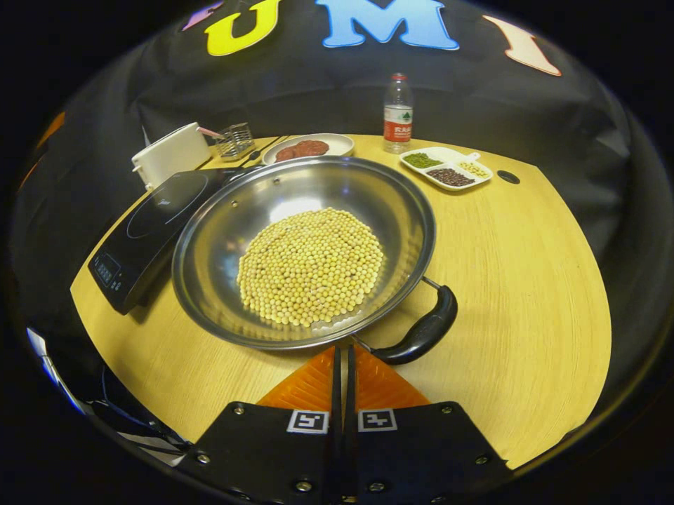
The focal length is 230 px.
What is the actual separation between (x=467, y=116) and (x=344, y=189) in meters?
0.453

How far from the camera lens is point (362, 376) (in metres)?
0.103

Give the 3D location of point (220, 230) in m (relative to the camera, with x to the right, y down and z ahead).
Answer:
(-0.147, -0.032, 0.255)

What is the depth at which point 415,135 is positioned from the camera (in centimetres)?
50.1

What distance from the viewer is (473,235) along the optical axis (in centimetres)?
26.9

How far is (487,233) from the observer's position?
0.266m

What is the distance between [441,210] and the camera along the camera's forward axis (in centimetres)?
30.9

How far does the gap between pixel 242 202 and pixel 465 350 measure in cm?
32.4

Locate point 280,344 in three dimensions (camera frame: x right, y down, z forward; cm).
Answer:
(-3.6, 6.6, 13.0)

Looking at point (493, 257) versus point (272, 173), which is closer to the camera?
point (493, 257)

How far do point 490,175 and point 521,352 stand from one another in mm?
360

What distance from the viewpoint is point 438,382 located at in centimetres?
15.1

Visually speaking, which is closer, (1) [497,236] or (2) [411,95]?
(1) [497,236]

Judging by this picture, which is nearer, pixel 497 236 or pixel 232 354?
pixel 232 354

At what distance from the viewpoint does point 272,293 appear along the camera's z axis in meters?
0.223

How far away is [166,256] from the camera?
25.6 cm

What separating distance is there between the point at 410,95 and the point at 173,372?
642mm

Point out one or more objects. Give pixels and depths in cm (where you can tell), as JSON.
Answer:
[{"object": "wire basket", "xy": [235, 140]}, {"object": "bottle", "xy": [397, 112], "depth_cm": 36.5}, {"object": "wide steel pot", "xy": [221, 231], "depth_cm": 25.6}, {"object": "black induction cooktop", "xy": [147, 224]}, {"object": "white toaster", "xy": [170, 154], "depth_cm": 42.0}, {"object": "wooden table", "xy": [523, 280], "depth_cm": 20.6}]
